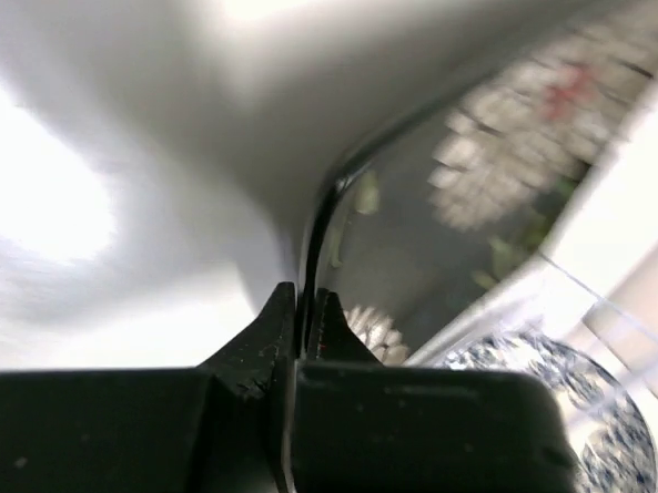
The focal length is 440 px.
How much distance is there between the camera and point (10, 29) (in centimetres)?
7.9

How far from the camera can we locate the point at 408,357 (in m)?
0.247

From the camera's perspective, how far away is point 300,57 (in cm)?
11.4

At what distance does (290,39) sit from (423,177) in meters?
0.076

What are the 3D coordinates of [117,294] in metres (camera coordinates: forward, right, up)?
(0.145, -0.071, -0.016)

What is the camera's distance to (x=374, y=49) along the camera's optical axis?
124 millimetres

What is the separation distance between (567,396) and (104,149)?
1.436 ft

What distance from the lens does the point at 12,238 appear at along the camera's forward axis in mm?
111

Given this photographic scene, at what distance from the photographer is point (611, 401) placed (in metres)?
0.394

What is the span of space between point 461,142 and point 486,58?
0.100ft

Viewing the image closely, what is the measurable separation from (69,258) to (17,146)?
4.0cm

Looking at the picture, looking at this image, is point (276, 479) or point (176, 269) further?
point (176, 269)

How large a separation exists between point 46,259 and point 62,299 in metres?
0.020

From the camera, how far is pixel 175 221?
134 mm

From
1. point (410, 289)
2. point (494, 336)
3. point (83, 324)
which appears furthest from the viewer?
point (494, 336)

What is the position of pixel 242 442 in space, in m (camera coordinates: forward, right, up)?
(0.053, -0.011, -0.024)

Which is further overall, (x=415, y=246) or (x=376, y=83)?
(x=415, y=246)

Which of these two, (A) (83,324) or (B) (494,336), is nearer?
(A) (83,324)

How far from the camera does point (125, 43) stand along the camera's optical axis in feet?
0.298

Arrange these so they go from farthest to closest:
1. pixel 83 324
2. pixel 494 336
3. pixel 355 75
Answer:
pixel 494 336 > pixel 83 324 > pixel 355 75

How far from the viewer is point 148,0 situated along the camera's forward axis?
87 millimetres

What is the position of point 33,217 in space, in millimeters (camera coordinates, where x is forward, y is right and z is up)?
(110, -75, 7)

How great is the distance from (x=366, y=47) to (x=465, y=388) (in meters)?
0.111
